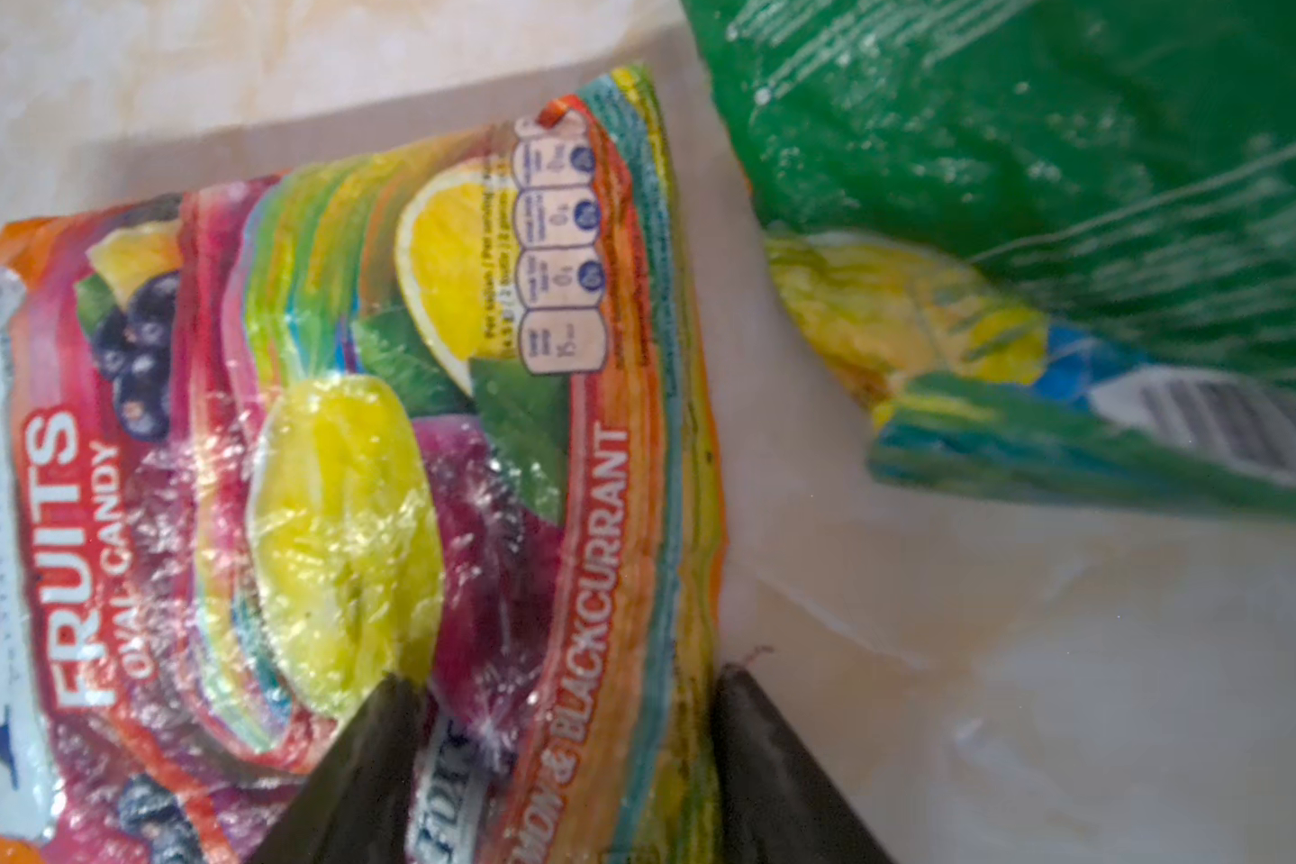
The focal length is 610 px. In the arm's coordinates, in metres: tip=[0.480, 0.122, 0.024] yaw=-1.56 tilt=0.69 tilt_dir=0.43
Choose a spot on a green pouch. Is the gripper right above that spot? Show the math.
Green pouch: pixel (1076, 80)
Where the gripper would land: (565, 709)
Offset right in the picture ≈ 0.064 m
Offset up in the picture ≈ 0.073 m
Picture right, in the arm's axes = (cos(yaw), sin(yaw)) = (cos(-1.56), sin(-1.56)) = (0.011, -1.000)
Picture up, in the arm's axes = (-sin(yaw), cos(yaw)) = (1.000, 0.011)
Move = offset right * picture right + offset up * picture up = 0.064 * (0.011, -1.000) + 0.073 * (1.000, 0.011) = (0.074, -0.063) m
New position = tip + move = (0.480, 0.122) + (0.074, -0.063) = (0.554, 0.059) m
Distance to move = sqrt(0.074^2 + (-0.063)^2) = 0.097 m
Lined up (within 0.02 m)? 0.097 >= 0.02, so no
